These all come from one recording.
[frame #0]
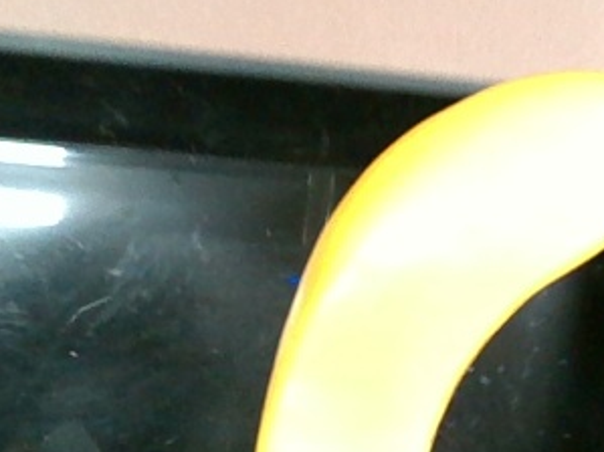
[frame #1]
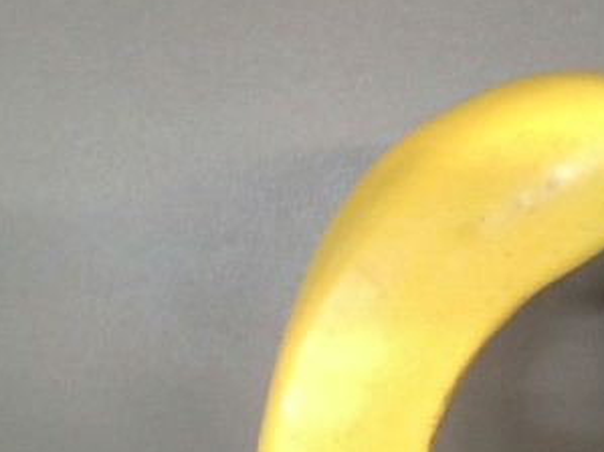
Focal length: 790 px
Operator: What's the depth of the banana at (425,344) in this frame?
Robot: 13.3cm
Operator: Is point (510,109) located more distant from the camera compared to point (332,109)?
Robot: No
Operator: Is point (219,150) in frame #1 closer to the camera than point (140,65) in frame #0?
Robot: No
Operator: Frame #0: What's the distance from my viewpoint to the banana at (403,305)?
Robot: 12.5cm
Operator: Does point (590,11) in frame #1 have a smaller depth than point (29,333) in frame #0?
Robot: Yes
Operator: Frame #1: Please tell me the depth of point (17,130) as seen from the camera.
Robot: 27.7cm
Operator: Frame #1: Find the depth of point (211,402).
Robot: 25.6cm
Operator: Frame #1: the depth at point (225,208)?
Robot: 25.5cm
